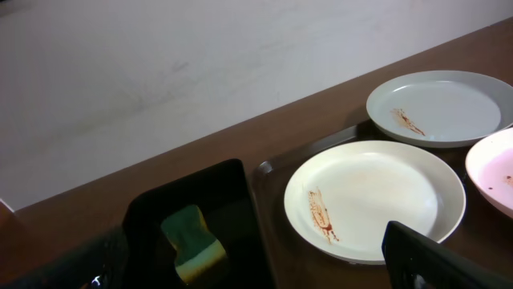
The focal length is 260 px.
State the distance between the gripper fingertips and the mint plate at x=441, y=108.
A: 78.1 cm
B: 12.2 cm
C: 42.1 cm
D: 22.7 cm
C
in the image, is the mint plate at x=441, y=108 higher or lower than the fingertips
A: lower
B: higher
B
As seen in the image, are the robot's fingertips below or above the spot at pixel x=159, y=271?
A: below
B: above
B
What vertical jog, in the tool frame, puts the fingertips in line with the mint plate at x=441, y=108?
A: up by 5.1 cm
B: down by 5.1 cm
B
